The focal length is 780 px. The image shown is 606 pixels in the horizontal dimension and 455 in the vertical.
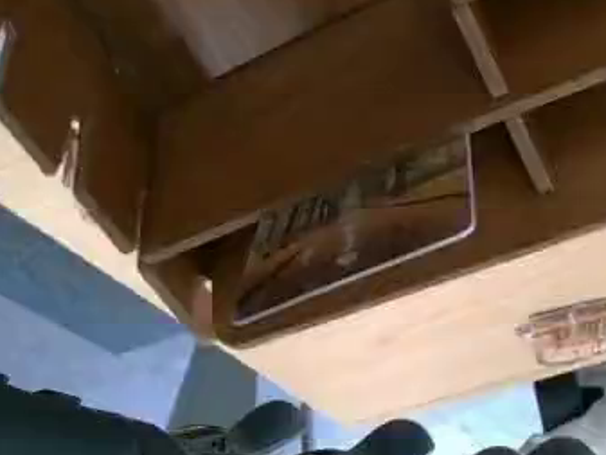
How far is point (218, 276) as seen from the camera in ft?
0.727

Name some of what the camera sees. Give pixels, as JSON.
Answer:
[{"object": "card", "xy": [358, 225]}]

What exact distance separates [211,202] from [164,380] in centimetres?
226.9

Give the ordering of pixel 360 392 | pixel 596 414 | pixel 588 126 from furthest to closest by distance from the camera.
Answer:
pixel 596 414 → pixel 360 392 → pixel 588 126

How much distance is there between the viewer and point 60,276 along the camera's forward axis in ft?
6.133

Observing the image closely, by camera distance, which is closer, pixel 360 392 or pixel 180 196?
pixel 180 196

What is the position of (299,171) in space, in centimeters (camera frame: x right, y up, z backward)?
(0.0, 1.4, -19.9)

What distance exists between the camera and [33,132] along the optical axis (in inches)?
7.68

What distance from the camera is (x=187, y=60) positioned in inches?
9.52

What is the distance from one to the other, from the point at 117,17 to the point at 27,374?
7.290ft

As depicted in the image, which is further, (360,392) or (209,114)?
(360,392)

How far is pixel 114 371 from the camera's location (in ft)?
7.592

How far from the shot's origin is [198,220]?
8.19 inches

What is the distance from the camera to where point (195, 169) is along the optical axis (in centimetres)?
22.3

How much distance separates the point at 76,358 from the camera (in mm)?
2219

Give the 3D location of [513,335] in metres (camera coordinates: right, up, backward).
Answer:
(0.155, -0.079, -0.556)

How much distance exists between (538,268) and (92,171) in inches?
13.24

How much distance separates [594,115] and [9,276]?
5.978 ft
